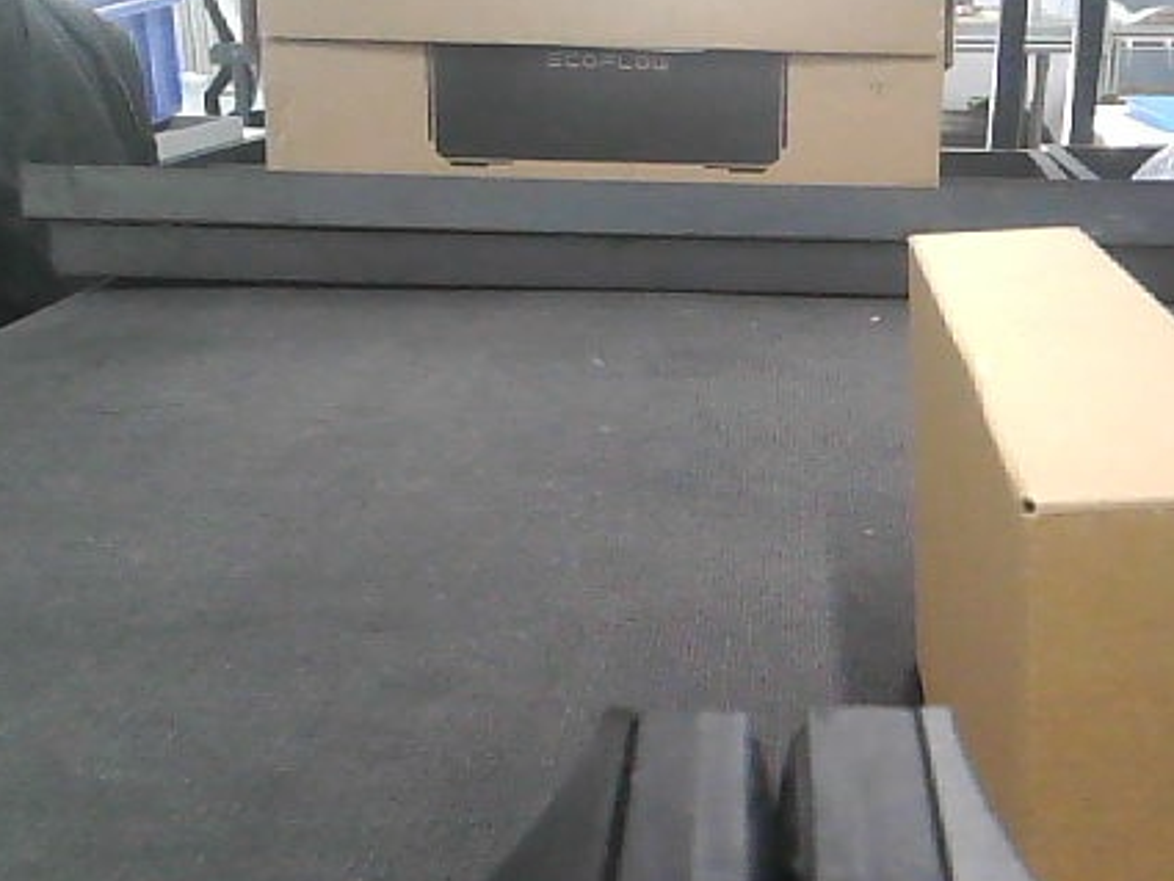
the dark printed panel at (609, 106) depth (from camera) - 938 millimeters
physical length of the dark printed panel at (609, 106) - 240 millimeters
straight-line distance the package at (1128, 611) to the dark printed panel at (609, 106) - 777 millimeters
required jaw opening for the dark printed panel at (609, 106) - 74 millimeters
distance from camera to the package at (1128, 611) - 217 millimeters
